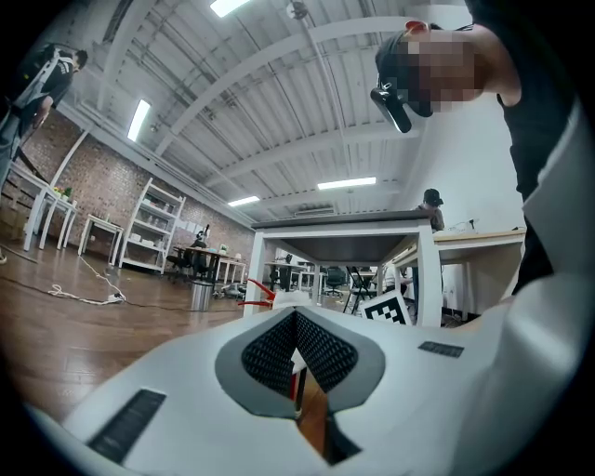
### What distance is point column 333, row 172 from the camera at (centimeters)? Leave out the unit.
324.4

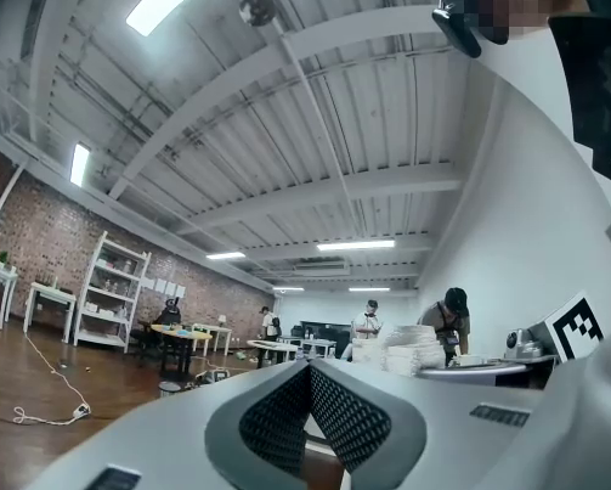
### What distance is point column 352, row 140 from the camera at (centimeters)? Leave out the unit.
189.0

